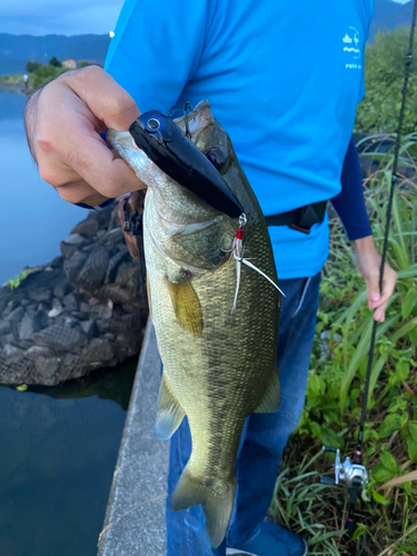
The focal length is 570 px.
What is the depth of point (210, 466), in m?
0.613
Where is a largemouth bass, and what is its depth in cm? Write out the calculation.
Location: (208, 318)
Edges: (198, 105), (221, 538)
Apparent span = √((221 − 198)² + (538 − 105)²) = 434 px
True span ≈ 39.0 cm
Depth = focal length × true span ÷ apparent span = 570 × 39.0 ÷ 434 = 51.2 cm
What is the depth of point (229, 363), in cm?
53.6
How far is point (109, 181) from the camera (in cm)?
40.5
